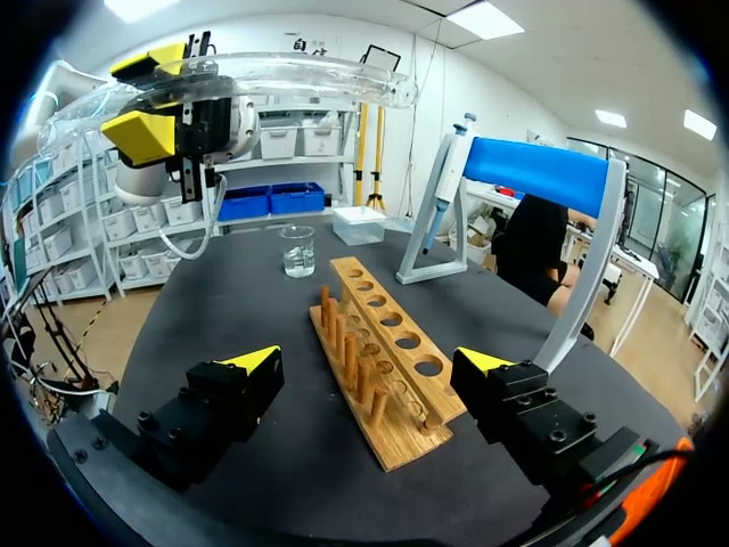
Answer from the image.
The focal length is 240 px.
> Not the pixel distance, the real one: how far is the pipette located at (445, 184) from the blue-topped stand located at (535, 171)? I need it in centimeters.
About 13.2 cm.
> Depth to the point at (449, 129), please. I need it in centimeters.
About 252.5 cm.
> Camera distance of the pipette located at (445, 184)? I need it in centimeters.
About 31.5 cm.
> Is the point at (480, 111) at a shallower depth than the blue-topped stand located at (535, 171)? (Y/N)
N.
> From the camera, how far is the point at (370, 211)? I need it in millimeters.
About 624 mm.
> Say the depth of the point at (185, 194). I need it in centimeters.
About 13.5 cm.
